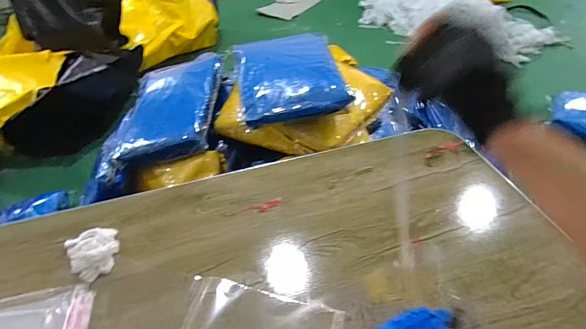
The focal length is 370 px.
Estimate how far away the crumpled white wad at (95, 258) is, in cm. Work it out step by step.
Edge pixels: (64, 246), (119, 246)
Real size ≈ 8.7 cm
Apparent size = 119 - 64 = 55 px
Distance = focal length * real size / apparent size = 370 * 8.7 / 55 = 58.5 cm
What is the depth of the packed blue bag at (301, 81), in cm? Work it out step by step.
Edge pixels: (242, 117), (353, 96)
Real size ≈ 26.1 cm
Apparent size = sqrt((353 - 242)^2 + (117 - 96)^2) = 113 px
Distance = focal length * real size / apparent size = 370 * 26.1 / 113 = 85.5 cm
